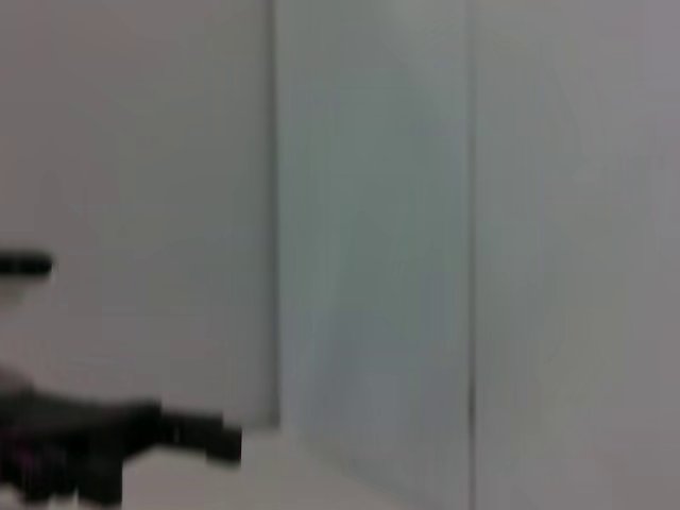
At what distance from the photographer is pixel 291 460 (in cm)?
88.4

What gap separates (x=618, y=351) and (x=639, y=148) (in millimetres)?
154

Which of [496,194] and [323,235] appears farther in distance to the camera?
[323,235]

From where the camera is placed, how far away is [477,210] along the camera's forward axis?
0.608 m

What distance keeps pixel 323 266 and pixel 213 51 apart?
0.323m

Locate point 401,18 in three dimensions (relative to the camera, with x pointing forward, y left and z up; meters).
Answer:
(0.685, -0.057, 0.252)

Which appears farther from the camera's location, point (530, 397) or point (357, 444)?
point (357, 444)

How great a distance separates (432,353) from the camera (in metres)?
0.663

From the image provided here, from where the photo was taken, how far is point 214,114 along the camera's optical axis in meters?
0.869

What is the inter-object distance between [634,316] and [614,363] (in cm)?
4.1

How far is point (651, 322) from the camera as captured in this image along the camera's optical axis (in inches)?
18.81

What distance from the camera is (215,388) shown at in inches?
35.25

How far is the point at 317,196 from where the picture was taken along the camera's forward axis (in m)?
0.829

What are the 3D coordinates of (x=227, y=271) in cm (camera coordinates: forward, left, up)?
(89.5, 16.6, -2.1)

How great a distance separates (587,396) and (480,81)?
29.4 centimetres

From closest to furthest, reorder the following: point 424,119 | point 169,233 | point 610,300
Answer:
point 610,300 < point 424,119 < point 169,233

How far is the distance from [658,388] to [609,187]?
154mm

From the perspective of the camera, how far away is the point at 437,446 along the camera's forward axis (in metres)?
0.659

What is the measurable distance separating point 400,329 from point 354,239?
0.129 meters

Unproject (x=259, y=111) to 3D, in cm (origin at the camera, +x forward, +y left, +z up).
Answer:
(90.7, 12.3, 20.5)

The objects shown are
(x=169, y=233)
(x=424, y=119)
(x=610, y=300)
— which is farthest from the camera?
(x=169, y=233)

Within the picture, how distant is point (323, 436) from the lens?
0.836 m

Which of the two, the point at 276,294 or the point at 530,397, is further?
the point at 276,294
